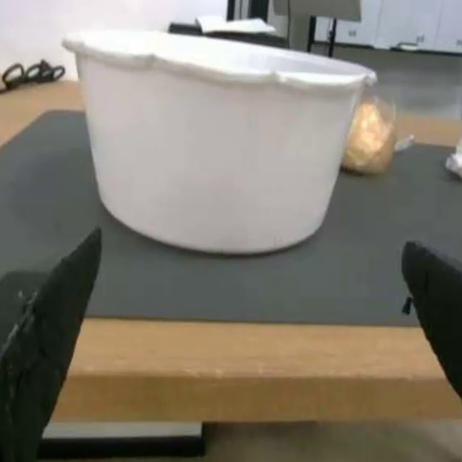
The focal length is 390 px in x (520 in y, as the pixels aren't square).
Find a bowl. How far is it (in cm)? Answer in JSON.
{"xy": [212, 140], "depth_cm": 24.0}
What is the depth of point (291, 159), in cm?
26.4
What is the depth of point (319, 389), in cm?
21.1
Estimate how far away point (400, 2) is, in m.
2.72
